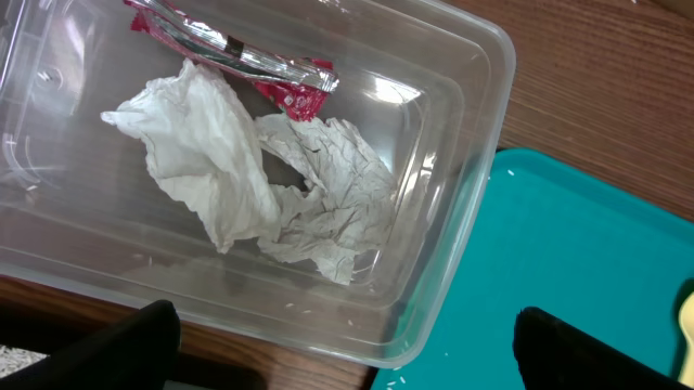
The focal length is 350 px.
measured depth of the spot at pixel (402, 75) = 27.2 centimeters
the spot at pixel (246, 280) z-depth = 27.4 centimeters
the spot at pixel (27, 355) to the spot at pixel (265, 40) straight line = 28.4 centimeters
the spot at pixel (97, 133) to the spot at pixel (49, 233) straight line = 8.1 centimeters
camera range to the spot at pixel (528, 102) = 28.8 centimeters
